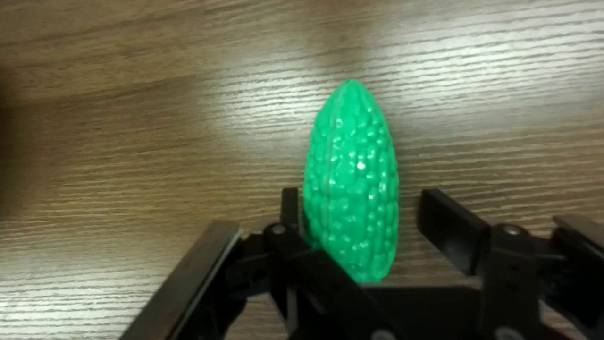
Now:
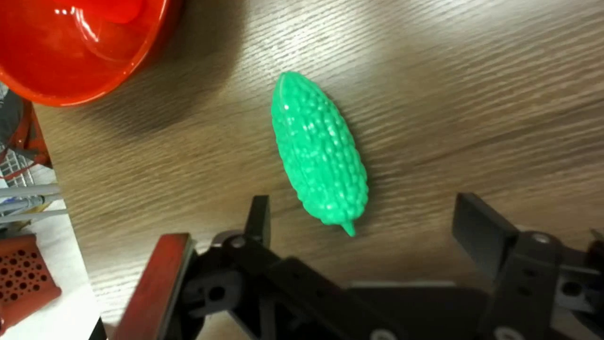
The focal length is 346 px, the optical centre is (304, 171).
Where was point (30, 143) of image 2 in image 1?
out of view
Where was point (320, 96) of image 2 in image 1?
moved
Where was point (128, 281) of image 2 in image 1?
out of view
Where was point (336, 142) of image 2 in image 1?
moved
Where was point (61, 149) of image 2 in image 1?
out of view
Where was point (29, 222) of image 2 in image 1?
out of view
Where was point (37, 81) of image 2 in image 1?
out of view
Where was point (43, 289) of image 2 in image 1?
out of view
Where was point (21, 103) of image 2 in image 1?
out of view
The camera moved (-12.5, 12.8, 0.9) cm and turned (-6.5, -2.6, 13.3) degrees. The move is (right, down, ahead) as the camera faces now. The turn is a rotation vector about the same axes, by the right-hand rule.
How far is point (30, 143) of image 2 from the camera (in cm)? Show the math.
In image 1: out of view, so can't triangulate
Depth by eye ~ 105.8 cm
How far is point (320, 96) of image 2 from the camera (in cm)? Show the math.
In image 1: it moved, so can't triangulate
Depth by eye ~ 20.1 cm
